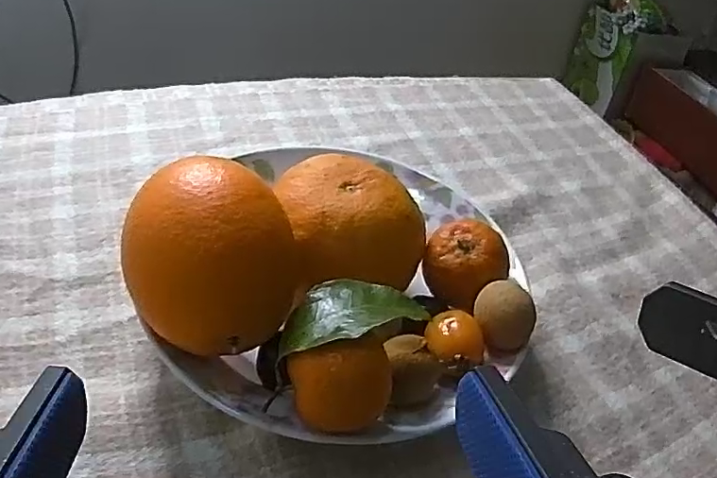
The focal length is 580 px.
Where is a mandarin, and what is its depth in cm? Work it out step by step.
Pixel: (464, 249)
Edges: (430, 290), (495, 230)
Apparent size = sqrt((495 - 430)^2 + (290 - 230)^2) = 88 px
Physical size ≈ 3.9 cm
Distance from the camera = focal length * physical size / apparent size = 580 * 3.9 / 88 = 25.7 cm
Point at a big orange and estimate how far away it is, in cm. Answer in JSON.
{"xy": [208, 252], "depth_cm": 18.4}
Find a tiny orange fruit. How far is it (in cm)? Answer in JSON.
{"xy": [453, 336], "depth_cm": 21.6}
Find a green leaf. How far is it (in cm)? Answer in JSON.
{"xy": [349, 311], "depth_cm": 18.8}
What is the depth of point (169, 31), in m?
0.679
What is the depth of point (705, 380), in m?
0.250
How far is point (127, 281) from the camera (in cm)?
20.1
